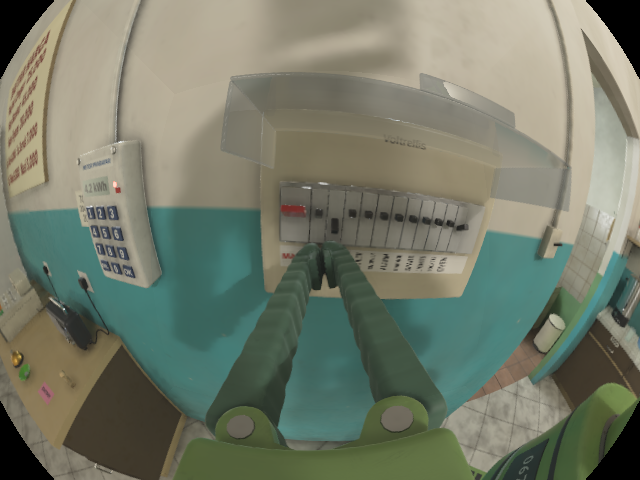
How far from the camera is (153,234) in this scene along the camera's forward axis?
33.9 centimetres

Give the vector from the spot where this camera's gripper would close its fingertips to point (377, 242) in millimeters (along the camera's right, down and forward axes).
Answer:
(65, -20, 14)

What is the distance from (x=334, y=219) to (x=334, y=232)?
0.051 ft

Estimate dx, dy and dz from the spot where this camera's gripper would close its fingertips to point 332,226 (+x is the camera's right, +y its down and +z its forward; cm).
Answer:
(1.0, -3.7, -0.7)

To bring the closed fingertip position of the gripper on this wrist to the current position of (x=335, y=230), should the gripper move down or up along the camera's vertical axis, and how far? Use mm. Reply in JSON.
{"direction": "up", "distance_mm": 33}

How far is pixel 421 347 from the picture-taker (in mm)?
460

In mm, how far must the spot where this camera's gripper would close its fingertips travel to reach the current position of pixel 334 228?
38

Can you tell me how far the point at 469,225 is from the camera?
0.242m

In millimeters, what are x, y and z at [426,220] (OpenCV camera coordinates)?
(122, -22, 226)

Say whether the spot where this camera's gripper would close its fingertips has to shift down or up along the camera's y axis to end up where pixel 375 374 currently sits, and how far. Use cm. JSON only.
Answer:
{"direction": "down", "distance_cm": 2.7}

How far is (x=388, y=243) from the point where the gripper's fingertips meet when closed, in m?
0.082

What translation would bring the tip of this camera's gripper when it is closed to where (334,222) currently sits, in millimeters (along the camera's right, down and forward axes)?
(13, -42, -3)

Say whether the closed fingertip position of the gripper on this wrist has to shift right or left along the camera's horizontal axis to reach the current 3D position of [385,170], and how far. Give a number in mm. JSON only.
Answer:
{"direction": "right", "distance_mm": 70}

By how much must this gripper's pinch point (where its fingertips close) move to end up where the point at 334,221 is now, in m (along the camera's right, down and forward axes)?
(0.013, -0.043, -0.002)

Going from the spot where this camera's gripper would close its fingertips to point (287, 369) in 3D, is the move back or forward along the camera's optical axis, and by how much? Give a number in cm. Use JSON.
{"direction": "back", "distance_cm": 13.8}

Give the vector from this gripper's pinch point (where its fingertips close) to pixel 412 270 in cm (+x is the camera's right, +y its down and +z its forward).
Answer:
(12.5, 1.9, 4.4)

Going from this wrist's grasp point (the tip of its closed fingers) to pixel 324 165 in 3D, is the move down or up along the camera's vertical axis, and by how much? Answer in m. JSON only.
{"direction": "up", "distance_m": 0.104}

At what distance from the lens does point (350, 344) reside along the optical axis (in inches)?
17.53
